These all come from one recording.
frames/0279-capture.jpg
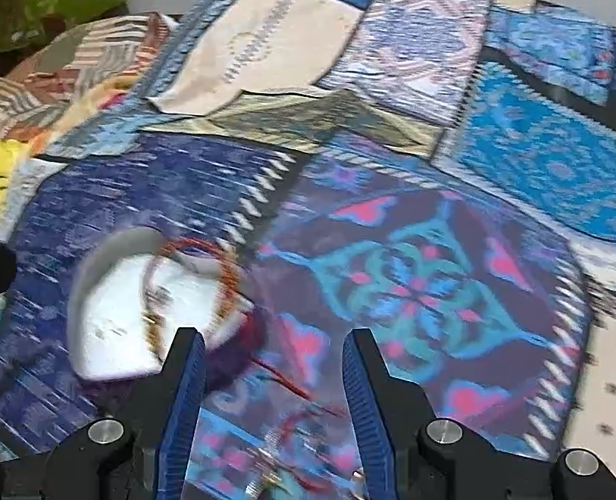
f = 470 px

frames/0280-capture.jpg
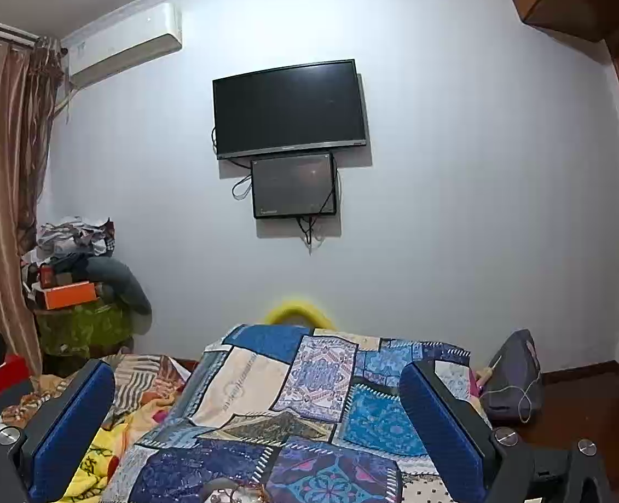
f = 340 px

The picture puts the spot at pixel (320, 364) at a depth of 88.7 cm.
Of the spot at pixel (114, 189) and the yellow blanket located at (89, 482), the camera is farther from the spot at pixel (114, 189).
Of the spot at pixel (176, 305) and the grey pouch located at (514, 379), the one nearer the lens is the grey pouch located at (514, 379).
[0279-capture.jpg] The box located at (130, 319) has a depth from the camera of 22.7 cm.
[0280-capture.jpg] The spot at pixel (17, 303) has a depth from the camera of 135.6 cm.
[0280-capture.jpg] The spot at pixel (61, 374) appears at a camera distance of 147.2 cm.
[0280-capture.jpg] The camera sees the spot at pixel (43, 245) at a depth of 147.6 cm.
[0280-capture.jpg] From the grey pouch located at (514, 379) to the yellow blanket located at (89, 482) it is 164.8 cm.
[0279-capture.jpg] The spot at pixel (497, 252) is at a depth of 26.6 cm.
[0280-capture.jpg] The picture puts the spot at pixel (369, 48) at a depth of 149.0 cm.
